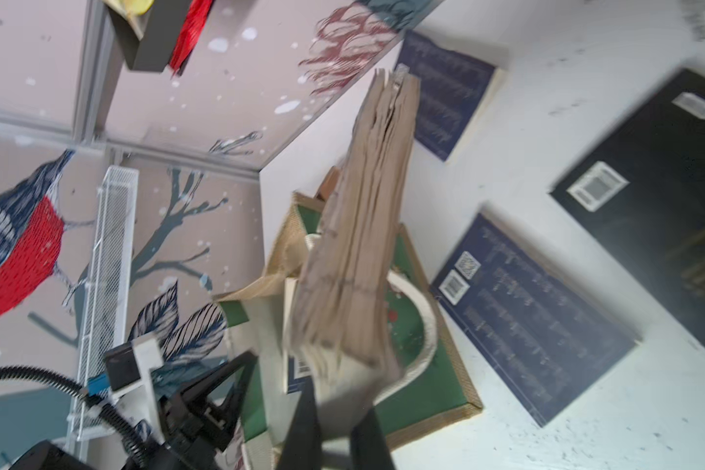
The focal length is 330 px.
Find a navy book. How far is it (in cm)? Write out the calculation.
Position in the image: (547, 341)
Edge pixels: (481, 354), (557, 278)
Size in the image = √((557 − 481)² + (354 − 278)²) = 107 px
Real size ≈ 12.3 cm
Depth = focal length × real size / size in the image = 330 × 12.3 / 107 = 37.9 cm
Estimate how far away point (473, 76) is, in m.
0.436
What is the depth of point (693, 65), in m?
0.293
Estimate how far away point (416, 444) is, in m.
0.466
